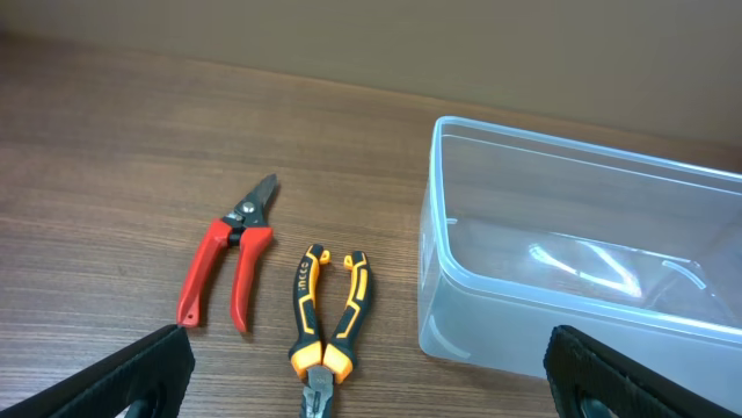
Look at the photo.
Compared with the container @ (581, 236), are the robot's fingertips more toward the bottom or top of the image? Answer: Bottom
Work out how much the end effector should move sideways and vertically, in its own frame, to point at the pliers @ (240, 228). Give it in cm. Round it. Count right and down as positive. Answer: (-11, 8)
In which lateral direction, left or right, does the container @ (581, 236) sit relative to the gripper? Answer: right
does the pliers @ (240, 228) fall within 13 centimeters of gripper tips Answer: Nope
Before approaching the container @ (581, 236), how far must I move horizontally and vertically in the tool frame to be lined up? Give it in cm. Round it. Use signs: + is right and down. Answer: (21, 12)
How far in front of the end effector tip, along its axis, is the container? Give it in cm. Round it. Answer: 26
